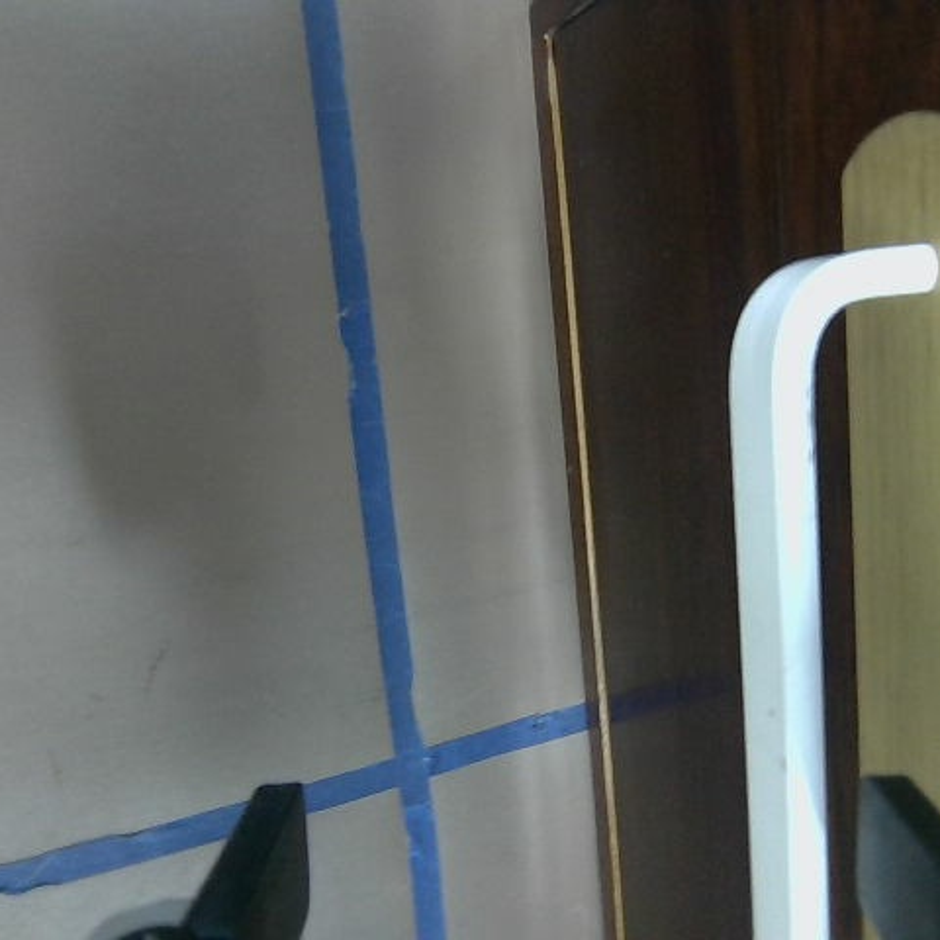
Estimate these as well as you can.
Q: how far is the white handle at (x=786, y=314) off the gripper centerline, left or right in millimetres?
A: Right: 29 mm.
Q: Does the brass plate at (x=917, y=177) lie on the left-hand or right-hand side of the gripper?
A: Right.
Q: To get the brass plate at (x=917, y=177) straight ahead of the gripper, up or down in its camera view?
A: Up.
